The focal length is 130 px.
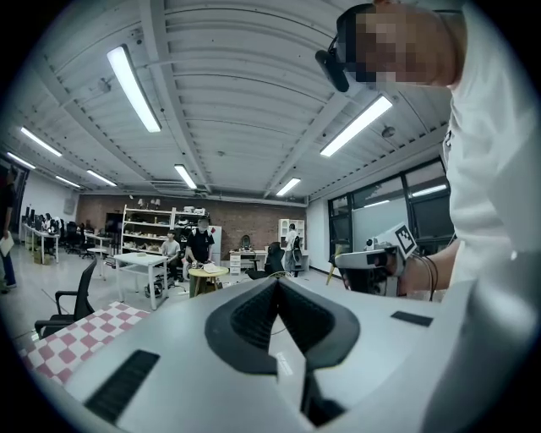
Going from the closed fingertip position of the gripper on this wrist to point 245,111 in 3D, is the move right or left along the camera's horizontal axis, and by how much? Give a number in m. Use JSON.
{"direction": "left", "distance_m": 0.319}

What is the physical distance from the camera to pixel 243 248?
4.083 metres

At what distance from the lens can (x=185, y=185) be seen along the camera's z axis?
3.556 meters

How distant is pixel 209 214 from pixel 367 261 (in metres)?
4.678

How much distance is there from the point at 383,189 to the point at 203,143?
4075 mm

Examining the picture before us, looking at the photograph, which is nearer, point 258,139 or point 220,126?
point 220,126

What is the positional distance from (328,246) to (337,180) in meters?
2.162

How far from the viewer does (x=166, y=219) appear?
11.910 feet

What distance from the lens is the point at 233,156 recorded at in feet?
8.226

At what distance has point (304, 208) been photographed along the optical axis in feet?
17.176

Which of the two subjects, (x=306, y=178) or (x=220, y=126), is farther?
(x=306, y=178)

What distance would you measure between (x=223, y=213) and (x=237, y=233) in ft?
2.912

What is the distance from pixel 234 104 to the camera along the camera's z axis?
1.322m

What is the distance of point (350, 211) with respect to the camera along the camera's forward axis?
337.3 cm

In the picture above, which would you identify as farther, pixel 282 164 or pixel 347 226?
pixel 347 226

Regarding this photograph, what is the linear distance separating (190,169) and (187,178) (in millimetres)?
504

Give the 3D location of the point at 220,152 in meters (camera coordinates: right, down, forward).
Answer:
(-0.982, -1.265, 2.365)

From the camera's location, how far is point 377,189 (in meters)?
2.626

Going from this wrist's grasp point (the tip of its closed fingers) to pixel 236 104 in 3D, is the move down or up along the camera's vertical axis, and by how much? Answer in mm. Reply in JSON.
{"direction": "up", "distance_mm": 1478}

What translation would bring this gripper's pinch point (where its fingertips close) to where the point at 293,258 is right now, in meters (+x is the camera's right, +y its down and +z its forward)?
(0.789, 1.333, 3.797)

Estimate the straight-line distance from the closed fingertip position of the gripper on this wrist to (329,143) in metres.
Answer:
1.937

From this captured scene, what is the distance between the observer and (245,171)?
3150 mm

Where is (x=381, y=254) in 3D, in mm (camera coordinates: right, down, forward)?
(217, 76, 193)

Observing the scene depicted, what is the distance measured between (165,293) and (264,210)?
387.2 centimetres

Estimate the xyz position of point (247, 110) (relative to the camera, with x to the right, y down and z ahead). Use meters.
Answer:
(-0.286, -1.402, 1.425)

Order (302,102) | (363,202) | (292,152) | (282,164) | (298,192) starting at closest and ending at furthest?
(302,102) < (292,152) < (282,164) < (363,202) < (298,192)

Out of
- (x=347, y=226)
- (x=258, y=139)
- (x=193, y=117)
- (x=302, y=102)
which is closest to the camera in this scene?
(x=302, y=102)
